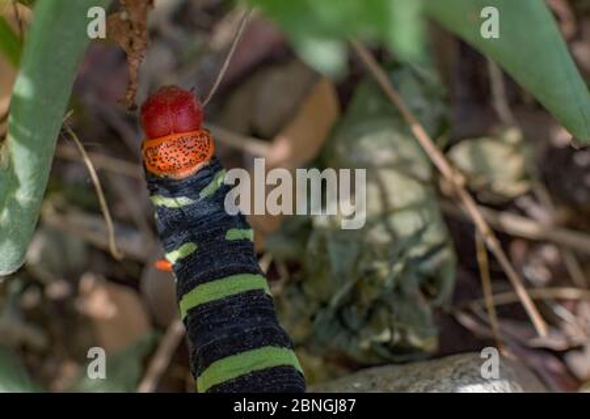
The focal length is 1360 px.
Input: Depth estimate for the rock at (435, 379), please. (in millimetres)
Output: 276mm.
Input: In terms of depth, which comes first from the camera: the thin stick at (454, 182) or the spot at (265, 303)?
Output: I'd say the spot at (265, 303).
Input: Could you estimate how much farther the spot at (150, 252) is from the camera than the spot at (140, 22)? (in millimetres)
Output: That's about 90mm.
Input: Less than 250mm from the camera: is that where the spot at (286, 106) is? Yes or no?
Output: No.
Input: How far would I have to move to get from the rock at (435, 379) to the thin stick at (454, 182) in a straight line? (in millimetres)
Output: Estimated: 54mm.
